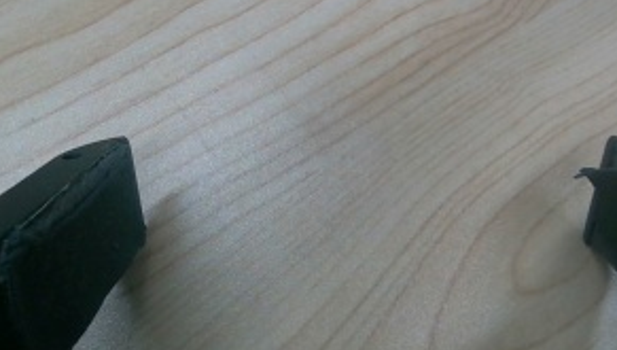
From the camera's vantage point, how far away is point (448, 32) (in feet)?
0.383

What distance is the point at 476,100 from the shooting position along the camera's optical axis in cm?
11.0

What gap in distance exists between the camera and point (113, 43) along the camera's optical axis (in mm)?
120

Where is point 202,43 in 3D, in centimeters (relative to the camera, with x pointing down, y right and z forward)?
(-3.4, -2.7, 11.9)

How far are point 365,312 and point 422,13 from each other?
0.253 feet

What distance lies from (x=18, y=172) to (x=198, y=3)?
0.060 m

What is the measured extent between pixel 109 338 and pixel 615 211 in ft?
0.327

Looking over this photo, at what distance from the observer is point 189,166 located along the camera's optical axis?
0.352ft

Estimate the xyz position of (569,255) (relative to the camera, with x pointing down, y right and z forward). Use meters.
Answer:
(0.017, 0.056, 0.097)

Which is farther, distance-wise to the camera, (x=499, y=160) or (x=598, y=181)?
(x=499, y=160)

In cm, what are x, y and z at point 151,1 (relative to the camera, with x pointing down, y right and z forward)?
(-4.6, -4.2, 12.4)

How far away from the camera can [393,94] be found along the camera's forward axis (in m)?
0.111

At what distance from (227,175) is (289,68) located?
3.1cm

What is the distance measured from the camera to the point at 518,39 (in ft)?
0.379

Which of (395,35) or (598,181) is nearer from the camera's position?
(598,181)

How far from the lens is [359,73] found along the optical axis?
11.4cm

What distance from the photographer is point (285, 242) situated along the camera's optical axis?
0.100 metres

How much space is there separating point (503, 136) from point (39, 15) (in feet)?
0.403

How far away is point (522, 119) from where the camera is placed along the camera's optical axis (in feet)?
0.353

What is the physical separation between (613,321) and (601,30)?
0.073m

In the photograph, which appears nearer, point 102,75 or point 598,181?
point 598,181
